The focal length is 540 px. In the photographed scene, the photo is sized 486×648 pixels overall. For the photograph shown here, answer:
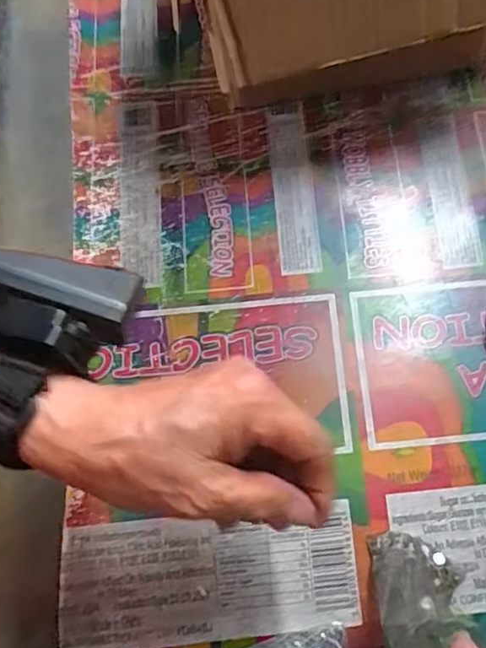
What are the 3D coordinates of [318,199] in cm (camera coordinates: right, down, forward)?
(5.8, -9.2, 39.7)

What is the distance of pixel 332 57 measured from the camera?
325 mm

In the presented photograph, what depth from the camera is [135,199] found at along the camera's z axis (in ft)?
1.357

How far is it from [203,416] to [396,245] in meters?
0.222

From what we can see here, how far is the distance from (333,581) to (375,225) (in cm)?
23.8

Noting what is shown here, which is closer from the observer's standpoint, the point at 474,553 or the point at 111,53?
the point at 474,553

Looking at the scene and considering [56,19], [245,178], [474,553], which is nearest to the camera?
[474,553]

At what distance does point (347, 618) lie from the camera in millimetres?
320

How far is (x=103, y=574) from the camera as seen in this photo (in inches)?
13.46

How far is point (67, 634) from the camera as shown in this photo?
0.338 m

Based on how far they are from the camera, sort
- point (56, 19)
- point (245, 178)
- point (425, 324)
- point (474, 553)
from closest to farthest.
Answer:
point (474, 553)
point (425, 324)
point (245, 178)
point (56, 19)

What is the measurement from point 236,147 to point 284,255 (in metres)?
0.097

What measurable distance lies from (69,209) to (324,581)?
312mm

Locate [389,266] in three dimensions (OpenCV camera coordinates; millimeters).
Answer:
(105, -41, 376)

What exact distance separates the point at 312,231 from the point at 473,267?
118 millimetres

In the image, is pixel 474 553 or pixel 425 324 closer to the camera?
pixel 474 553

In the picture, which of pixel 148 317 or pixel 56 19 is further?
pixel 56 19

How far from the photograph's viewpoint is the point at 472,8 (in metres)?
0.307

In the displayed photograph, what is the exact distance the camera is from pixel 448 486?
33.2cm

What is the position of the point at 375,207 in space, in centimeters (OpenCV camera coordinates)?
(9.9, -8.6, 38.9)

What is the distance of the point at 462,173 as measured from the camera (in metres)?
0.388

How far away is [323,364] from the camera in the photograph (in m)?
0.363

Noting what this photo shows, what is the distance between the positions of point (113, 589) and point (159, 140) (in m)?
0.311
